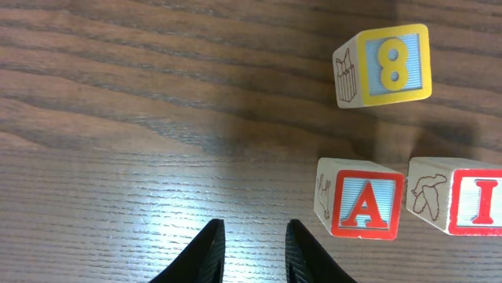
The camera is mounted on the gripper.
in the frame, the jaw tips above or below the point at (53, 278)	Above
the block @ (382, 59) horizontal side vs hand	Right
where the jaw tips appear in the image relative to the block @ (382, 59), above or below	Below
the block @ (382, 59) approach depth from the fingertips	1.4in
